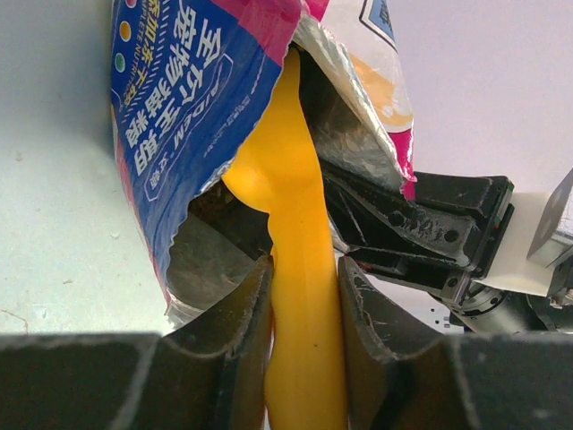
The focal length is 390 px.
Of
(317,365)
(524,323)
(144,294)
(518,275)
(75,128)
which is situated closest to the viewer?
(317,365)

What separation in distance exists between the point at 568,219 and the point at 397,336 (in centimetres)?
13.2

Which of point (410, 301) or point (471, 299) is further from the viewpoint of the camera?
point (410, 301)

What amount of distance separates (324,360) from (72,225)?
0.194 m

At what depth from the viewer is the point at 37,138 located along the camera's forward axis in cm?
20.9

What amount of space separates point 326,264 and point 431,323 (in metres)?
0.521

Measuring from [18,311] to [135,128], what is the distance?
10.8 centimetres

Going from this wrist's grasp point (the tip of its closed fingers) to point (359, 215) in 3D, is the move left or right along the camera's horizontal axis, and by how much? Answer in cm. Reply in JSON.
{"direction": "right", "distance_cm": 3.8}

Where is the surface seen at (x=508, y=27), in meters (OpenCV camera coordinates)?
(0.407, -0.343, 0.669)

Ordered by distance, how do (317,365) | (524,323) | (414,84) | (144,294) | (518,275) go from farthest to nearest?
(414,84) → (144,294) → (524,323) → (518,275) → (317,365)

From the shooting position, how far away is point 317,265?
4.67 inches

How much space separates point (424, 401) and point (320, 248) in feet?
0.265

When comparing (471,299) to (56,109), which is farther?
(471,299)

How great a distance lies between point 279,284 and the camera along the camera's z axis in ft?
0.382

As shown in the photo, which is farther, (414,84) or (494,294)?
(414,84)

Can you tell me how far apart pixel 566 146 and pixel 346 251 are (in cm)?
72.6

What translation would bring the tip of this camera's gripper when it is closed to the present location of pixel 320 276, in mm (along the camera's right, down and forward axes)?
(1, 1, -32)

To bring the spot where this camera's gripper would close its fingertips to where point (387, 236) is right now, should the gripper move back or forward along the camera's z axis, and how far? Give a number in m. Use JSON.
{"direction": "forward", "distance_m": 0.091}

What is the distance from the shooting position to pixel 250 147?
0.152m

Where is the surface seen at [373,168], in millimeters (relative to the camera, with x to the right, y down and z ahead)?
(52, -27, 227)

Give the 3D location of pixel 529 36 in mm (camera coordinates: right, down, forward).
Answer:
(447, -329, 670)

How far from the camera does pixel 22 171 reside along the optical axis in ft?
0.656

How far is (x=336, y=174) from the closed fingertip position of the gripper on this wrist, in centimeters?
10.1

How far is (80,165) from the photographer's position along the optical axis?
0.797 ft

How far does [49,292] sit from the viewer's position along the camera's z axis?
22.0cm

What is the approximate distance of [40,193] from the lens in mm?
212

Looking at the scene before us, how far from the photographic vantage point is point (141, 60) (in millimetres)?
213
